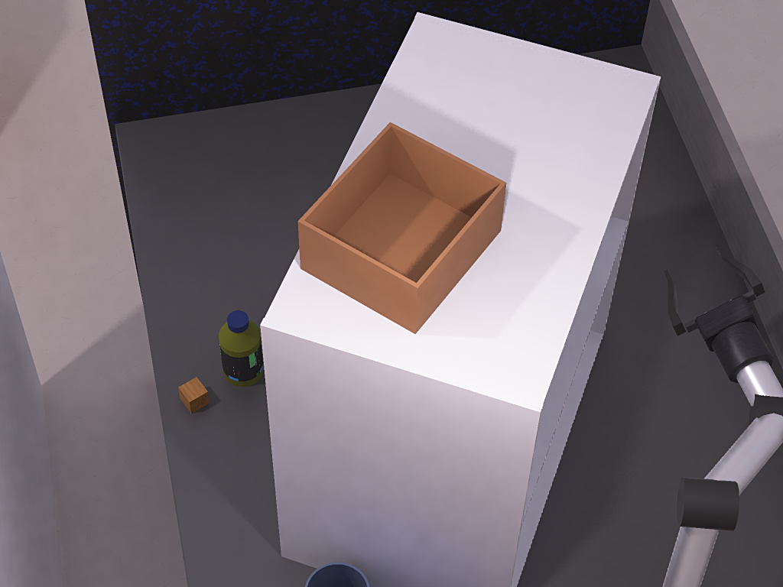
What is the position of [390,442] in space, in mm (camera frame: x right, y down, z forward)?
(-1, 170, 1800)

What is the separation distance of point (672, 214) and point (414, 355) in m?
0.950

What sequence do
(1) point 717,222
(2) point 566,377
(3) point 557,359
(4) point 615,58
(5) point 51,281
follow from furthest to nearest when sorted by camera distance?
(5) point 51,281, (4) point 615,58, (1) point 717,222, (2) point 566,377, (3) point 557,359

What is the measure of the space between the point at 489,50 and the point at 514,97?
8.3cm

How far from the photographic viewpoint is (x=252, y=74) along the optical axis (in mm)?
2581

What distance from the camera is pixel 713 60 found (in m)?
3.782

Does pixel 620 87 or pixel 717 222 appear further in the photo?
pixel 717 222

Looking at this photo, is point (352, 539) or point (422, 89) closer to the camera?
point (422, 89)

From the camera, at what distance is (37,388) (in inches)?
122.40

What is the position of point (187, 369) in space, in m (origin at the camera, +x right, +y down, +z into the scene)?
(-0.300, 0.112, 2.323)

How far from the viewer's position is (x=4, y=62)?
3743 mm

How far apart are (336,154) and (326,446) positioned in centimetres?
81.9

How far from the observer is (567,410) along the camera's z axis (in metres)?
2.280

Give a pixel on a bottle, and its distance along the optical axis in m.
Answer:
(241,350), 2.233 m

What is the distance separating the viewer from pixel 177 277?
2422 millimetres

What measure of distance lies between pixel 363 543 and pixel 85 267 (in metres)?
1.544

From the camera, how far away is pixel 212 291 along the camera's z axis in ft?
7.897

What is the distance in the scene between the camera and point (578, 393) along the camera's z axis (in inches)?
90.45
